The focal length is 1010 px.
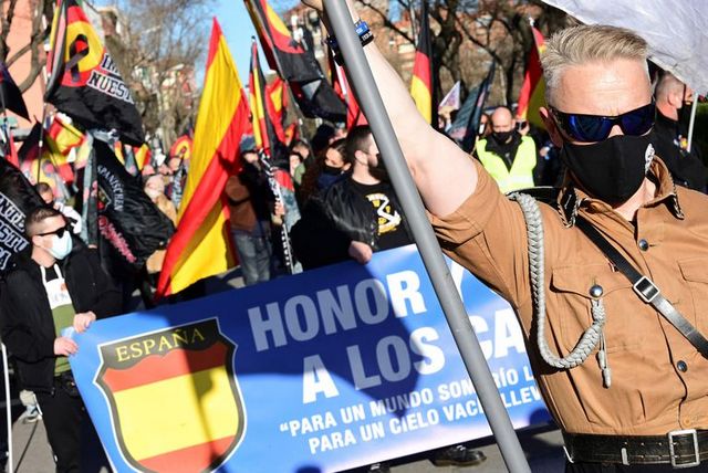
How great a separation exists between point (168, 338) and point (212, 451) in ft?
2.20

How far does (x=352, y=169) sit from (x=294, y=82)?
353cm

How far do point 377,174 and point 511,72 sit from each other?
3546cm

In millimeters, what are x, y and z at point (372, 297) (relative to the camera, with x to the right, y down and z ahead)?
(101, 341, 5617)

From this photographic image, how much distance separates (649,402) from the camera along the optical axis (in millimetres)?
2252

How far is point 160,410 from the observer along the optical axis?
18.3 feet

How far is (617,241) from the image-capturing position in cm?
234

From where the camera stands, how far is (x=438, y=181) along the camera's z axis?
7.27 ft

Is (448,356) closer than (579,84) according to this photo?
No

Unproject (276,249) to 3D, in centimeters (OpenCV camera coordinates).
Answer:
(-97, 16, 1253)

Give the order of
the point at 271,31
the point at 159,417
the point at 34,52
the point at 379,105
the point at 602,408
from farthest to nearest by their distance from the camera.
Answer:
1. the point at 34,52
2. the point at 271,31
3. the point at 159,417
4. the point at 602,408
5. the point at 379,105

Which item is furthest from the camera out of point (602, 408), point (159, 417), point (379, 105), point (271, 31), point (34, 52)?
point (34, 52)

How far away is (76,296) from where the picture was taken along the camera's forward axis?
5883 millimetres

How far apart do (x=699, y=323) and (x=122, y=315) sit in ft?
13.1

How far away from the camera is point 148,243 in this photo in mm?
9289

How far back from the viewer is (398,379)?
5605 millimetres

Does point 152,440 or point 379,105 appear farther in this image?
point 152,440

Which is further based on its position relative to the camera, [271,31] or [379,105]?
[271,31]

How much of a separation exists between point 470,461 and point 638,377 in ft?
12.4

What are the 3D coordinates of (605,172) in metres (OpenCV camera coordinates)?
(0.56, -0.14, 2.25)

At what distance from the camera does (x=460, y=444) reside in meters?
6.06

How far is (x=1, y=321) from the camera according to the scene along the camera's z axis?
18.8 feet

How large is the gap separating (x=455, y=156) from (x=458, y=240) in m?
0.19
